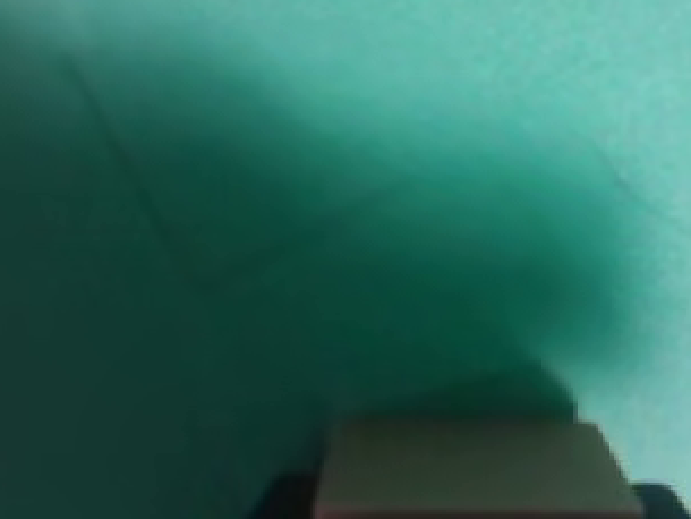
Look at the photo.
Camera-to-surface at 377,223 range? The camera is 4.5in from the surface at 377,223.
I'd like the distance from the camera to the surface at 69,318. It's roughly 4.7in from the lens.
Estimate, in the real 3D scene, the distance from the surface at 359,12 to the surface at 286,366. Approximately 1.5in.
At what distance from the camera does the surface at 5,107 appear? I'd say 4.4in.
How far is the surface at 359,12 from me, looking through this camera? Maybe 4.3in.
